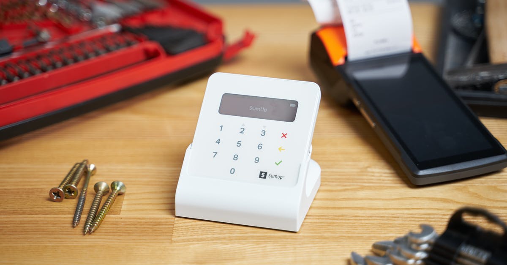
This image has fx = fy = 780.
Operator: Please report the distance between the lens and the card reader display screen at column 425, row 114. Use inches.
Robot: It's about 25.9 inches away.
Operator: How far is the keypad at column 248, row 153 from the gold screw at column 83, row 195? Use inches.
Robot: It's about 5.4 inches.
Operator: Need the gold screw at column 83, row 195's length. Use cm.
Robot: I make the gold screw at column 83, row 195 about 5.1 centimeters.
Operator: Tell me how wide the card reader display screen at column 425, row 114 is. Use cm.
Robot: Maybe 6.2 centimeters.
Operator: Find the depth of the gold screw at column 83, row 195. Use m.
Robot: It's 0.617 meters away.
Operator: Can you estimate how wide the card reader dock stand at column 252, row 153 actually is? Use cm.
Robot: Somewhere near 9.9 centimeters.
